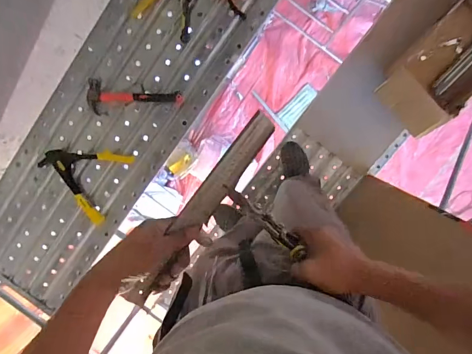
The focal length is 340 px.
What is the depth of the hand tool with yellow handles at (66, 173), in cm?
100.7
